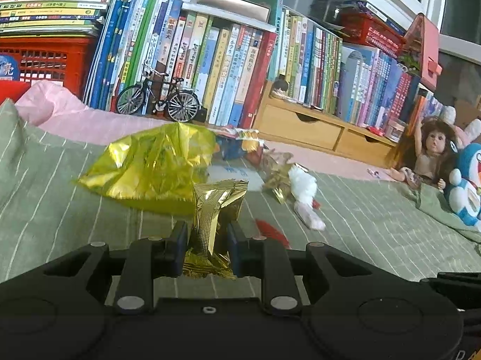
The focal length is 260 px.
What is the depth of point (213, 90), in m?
0.558
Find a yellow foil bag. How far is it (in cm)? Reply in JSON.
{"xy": [151, 170], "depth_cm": 26.2}
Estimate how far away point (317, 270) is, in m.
0.076
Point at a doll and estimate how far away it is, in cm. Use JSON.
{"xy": [425, 157], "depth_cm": 55.4}
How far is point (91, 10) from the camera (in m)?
0.376
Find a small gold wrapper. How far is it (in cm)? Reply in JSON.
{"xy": [217, 201], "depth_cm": 15.0}
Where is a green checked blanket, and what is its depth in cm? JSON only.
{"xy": [9, 209], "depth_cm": 17.9}
